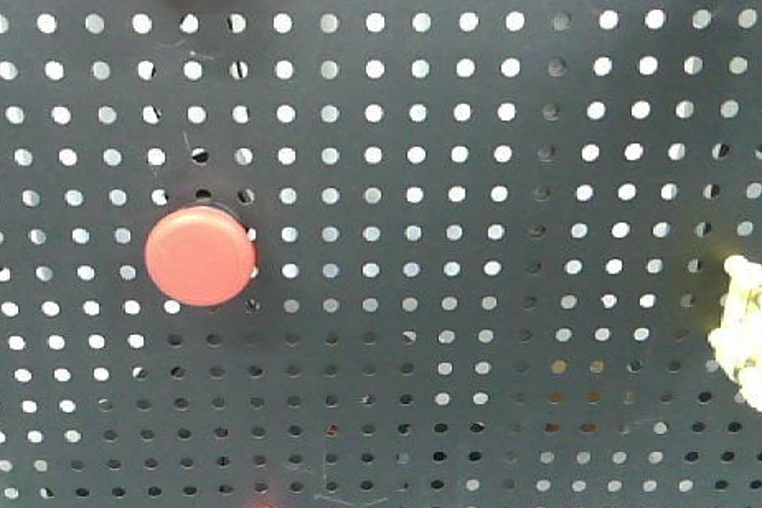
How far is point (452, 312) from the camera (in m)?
0.325
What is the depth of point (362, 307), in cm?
32.4
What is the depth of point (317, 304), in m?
0.323
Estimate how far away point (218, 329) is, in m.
0.327
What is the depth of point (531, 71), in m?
0.283
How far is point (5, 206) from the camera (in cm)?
30.4
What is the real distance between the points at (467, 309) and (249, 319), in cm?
8.7
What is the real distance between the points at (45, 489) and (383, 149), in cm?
21.7
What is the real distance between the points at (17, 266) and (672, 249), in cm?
25.4
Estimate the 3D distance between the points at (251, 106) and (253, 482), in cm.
17.1
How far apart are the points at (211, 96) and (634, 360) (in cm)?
20.2
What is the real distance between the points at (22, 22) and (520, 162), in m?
0.181
